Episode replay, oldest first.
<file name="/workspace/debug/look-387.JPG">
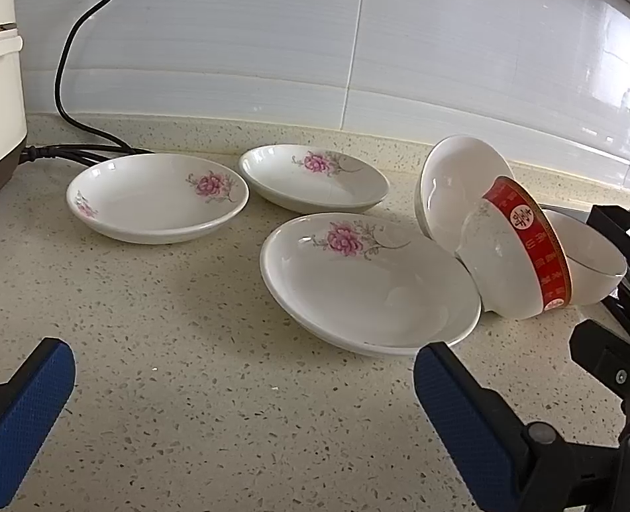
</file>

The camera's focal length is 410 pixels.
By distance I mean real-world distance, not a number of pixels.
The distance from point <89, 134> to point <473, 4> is 50.9cm.
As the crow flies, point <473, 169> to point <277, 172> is 20.1cm.
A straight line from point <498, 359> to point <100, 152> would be 45.2cm long.
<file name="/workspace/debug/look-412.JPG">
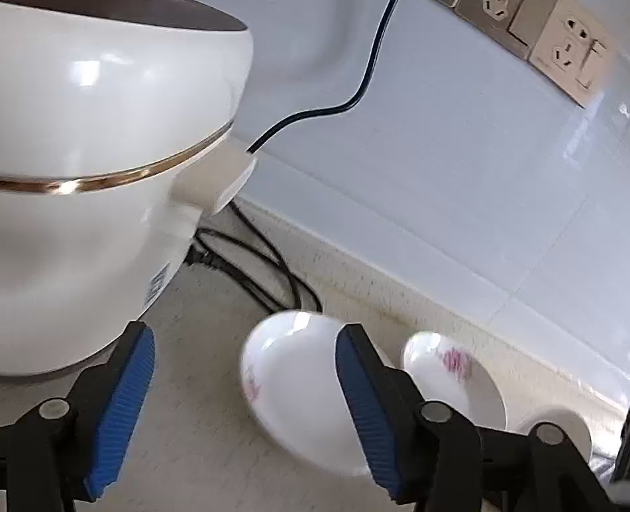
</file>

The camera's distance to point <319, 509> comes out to 24.0cm.
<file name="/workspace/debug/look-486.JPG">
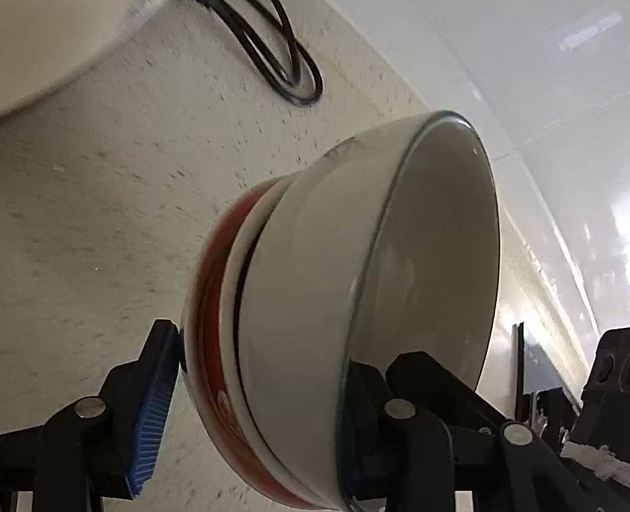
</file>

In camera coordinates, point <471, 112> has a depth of 36.9cm.
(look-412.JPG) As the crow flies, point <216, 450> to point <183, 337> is 9.5cm.
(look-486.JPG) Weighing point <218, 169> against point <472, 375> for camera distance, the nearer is point <472, 375>.
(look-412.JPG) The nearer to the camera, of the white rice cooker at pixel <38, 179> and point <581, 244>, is the white rice cooker at pixel <38, 179>.
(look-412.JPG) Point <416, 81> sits 35.1cm from the camera.
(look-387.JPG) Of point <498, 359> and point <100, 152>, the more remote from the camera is point <100, 152>.
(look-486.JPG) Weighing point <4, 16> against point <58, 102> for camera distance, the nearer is point <4, 16>.
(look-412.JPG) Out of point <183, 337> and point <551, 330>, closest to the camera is point <183, 337>.
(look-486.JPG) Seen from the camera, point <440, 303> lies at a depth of 15.4cm.
